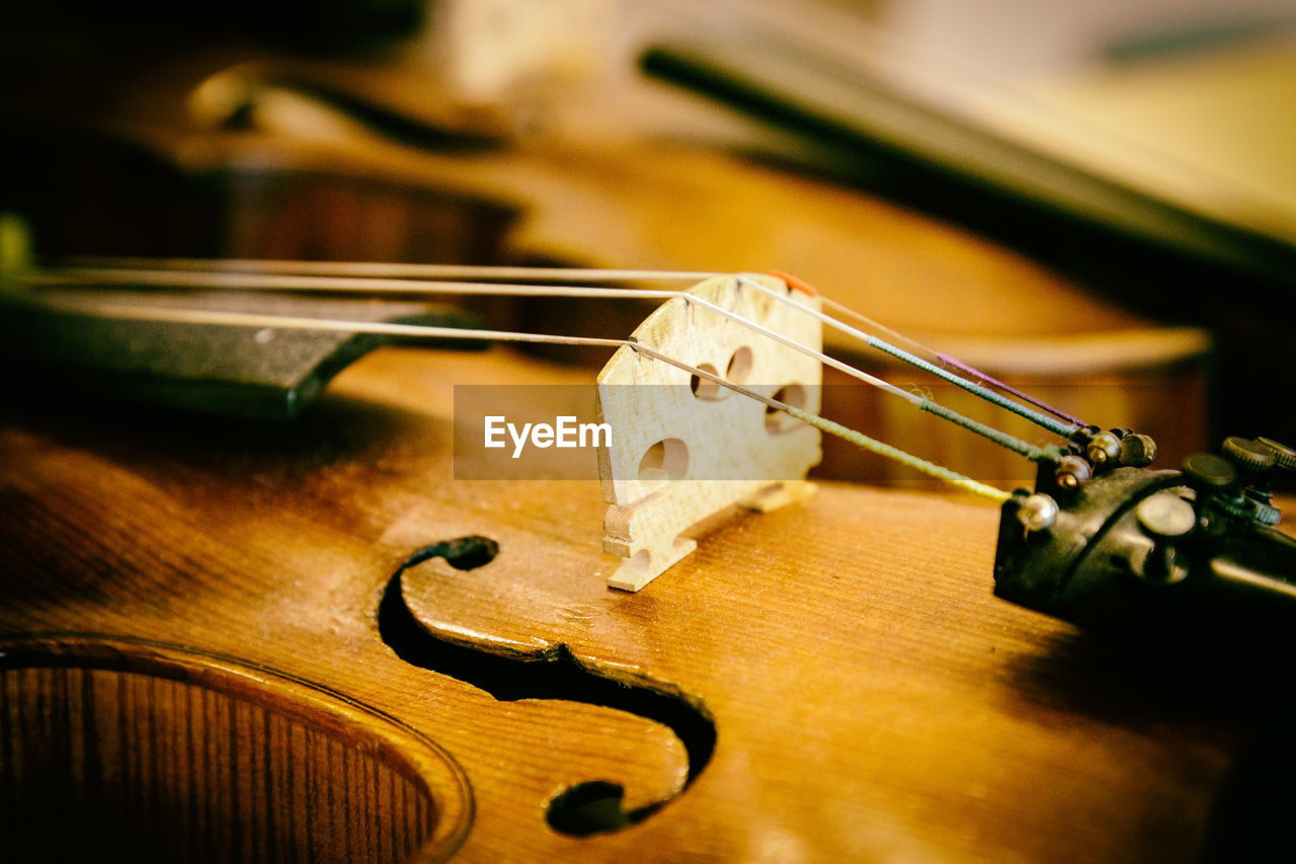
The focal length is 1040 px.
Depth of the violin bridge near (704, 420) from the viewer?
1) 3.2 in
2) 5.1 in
2
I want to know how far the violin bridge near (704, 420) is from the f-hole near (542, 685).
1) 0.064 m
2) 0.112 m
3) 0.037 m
3
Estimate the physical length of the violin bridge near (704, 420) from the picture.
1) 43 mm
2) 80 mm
1
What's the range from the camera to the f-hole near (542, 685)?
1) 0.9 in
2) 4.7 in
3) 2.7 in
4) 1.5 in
2
